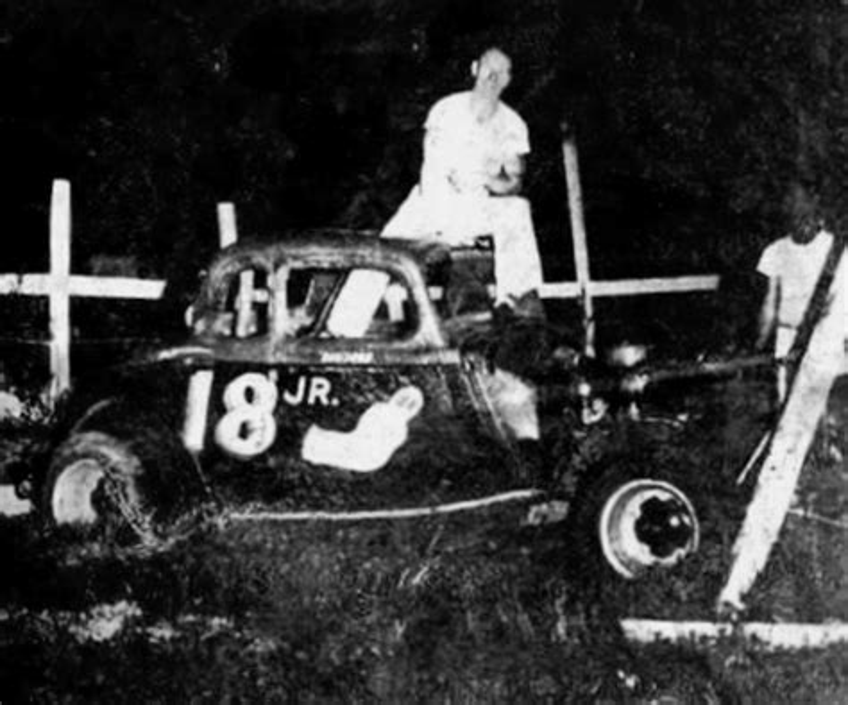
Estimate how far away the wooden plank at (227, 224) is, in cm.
520.7
